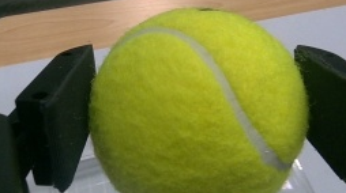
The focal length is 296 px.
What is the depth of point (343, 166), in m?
0.09
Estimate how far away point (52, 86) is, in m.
0.08
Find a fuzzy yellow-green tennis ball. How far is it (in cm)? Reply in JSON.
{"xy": [199, 114], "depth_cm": 7.6}
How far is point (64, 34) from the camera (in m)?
0.35
